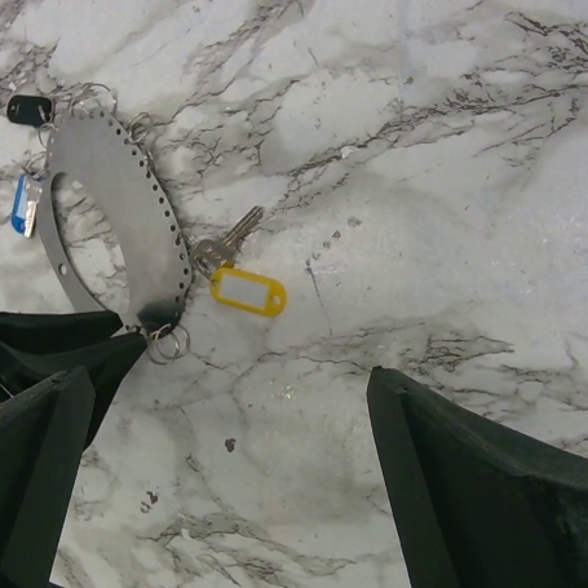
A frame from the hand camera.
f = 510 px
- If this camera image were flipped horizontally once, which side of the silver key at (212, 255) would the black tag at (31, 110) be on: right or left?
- right
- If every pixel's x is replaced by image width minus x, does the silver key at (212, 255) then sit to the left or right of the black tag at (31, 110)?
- left
